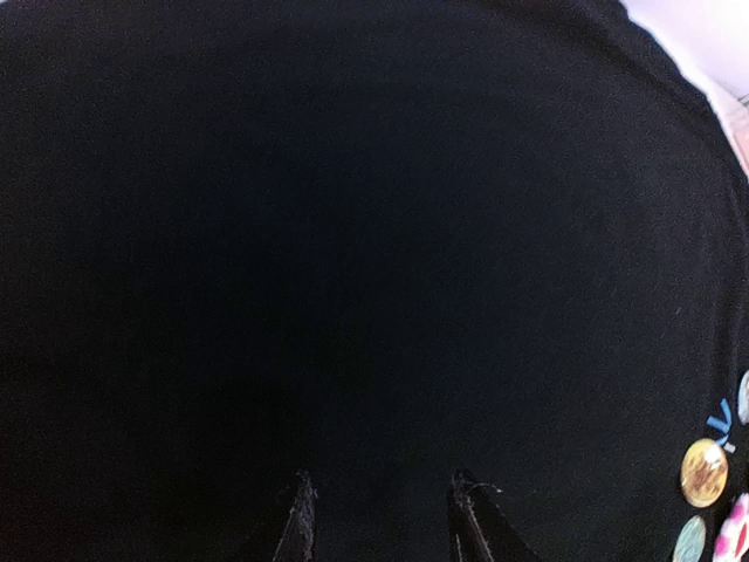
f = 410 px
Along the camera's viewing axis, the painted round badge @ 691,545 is 18 centimeters out.
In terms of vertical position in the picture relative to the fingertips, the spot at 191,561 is further down.
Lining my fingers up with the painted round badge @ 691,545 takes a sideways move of 22 centimeters right.
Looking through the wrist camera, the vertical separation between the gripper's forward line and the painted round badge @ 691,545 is 16 centimeters down.
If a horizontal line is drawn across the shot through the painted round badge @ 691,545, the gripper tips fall above it.
